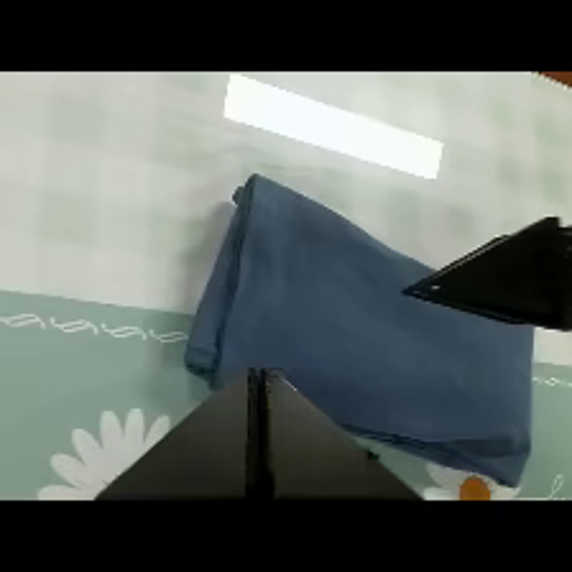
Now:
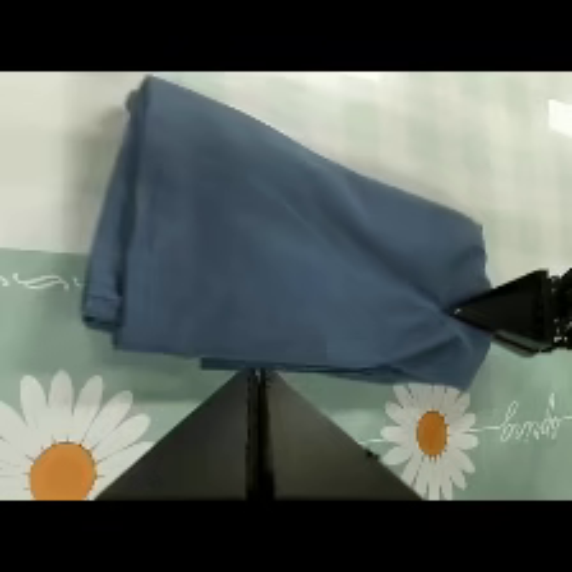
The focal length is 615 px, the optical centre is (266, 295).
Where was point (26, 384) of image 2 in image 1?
[109, 418]
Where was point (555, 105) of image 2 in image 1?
out of view
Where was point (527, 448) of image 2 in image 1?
out of view
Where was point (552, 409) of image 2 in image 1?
out of view
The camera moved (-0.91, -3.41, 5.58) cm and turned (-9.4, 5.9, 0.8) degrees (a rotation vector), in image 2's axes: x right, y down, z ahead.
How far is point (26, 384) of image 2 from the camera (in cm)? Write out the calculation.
In image 1: (109, 418)
Lens distortion: small
Without the rotation = (109, 418) rotated by (9.4, -5.9, -0.8) degrees = (44, 320)
Parallax in y = 320 - 384 = -64 px
Pixels from centre = 320 - 295 = 25 px
Depth = (focal length * move down - pixels from centre * move ahead) / parallax = (615 * (-3.41) - 25 * 5.58) / (-64) = (-2097.15 - 139.5) / (-64) = -2236.65 / (-64) = 34.9 cm
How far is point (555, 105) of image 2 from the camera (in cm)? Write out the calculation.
In image 1: out of view, so can't triangulate
Estimated depth ≈ 70.8 cm
